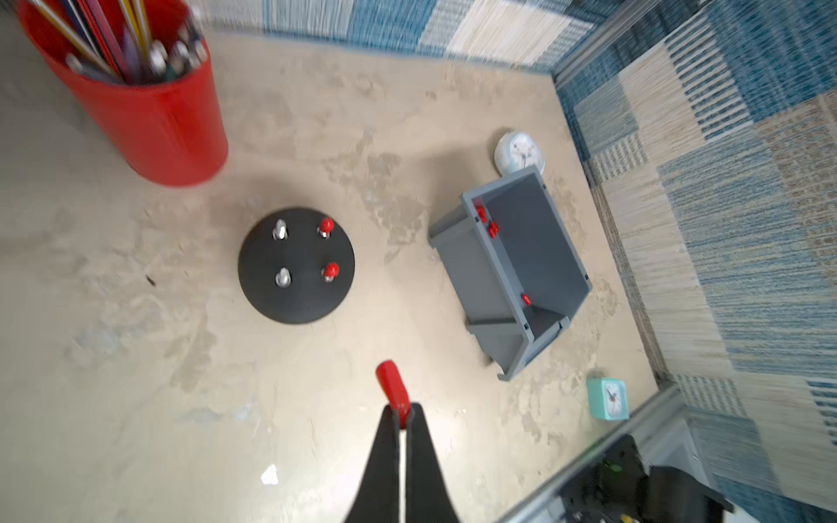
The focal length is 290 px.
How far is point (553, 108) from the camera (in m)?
0.69
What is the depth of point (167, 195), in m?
0.34
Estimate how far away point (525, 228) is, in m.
0.48
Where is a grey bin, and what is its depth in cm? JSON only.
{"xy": [530, 262], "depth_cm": 49.3}
